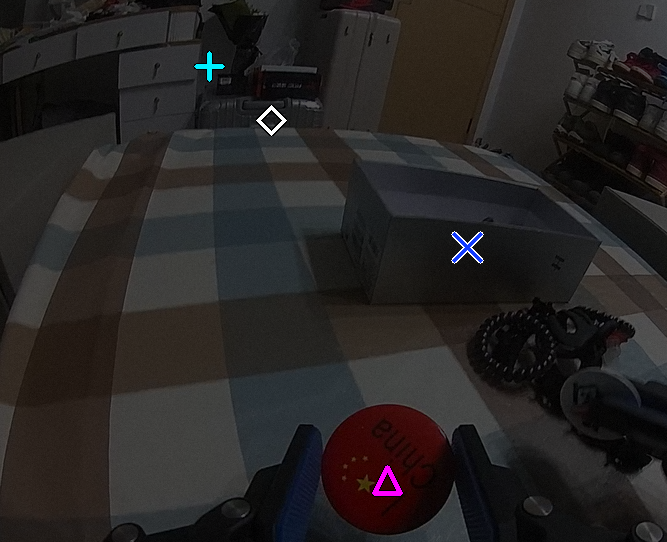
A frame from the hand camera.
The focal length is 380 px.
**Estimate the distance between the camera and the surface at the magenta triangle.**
101 millimetres or so.

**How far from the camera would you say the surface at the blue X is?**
231 millimetres from the camera.

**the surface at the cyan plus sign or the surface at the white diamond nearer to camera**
The surface at the white diamond is in front.

